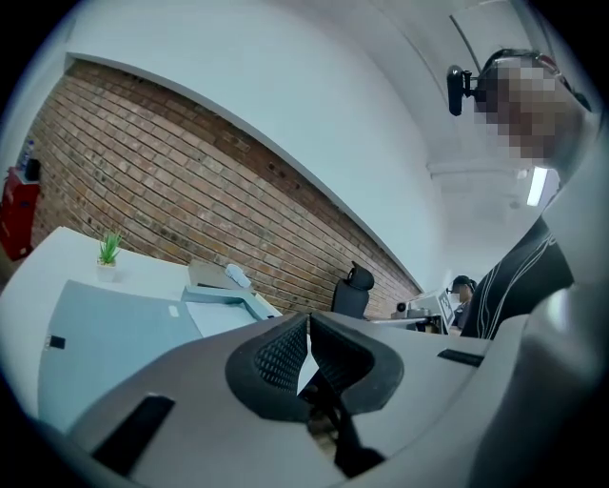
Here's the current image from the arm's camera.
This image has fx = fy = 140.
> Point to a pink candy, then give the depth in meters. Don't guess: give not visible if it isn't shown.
not visible
